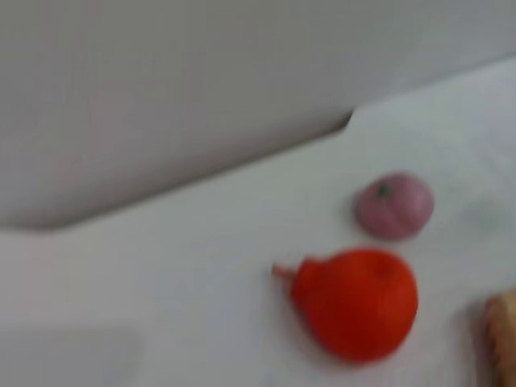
<question>What's the distance to the bread from the camera position? No need to be exact. Use a full sentence.</question>
<answer>The range from the camera to the bread is 382 millimeters.</answer>
<question>Tell me how wide the red-orange lumpy fruit toy at column 359, row 302 is. No need to be exact. Use a full sentence.</question>
<answer>Edge to edge, the red-orange lumpy fruit toy at column 359, row 302 spans 87 millimeters.</answer>
<question>For this image, determine the depth of the pink fruit toy at column 394, row 206. No need to be exact. Use a full sentence.</question>
<answer>The camera's distance to the pink fruit toy at column 394, row 206 comes out to 423 millimeters.</answer>
<question>In the real world, how wide is the pink fruit toy at column 394, row 206? No need to be exact. Use a full sentence.</question>
<answer>To grasp the pink fruit toy at column 394, row 206, the gripper must open about 65 millimeters.</answer>
<question>How far is the red-orange lumpy fruit toy at column 359, row 302 from me, looking through this camera? No need to be exact. Use a full sentence.</question>
<answer>The red-orange lumpy fruit toy at column 359, row 302 sits 324 millimeters from the camera.</answer>
<question>How distant is the pink fruit toy at column 394, row 206 from the bread at column 505, row 334? No need to be exact. Use a full sentence.</question>
<answer>The bread and the pink fruit toy at column 394, row 206 are 128 millimeters apart.</answer>
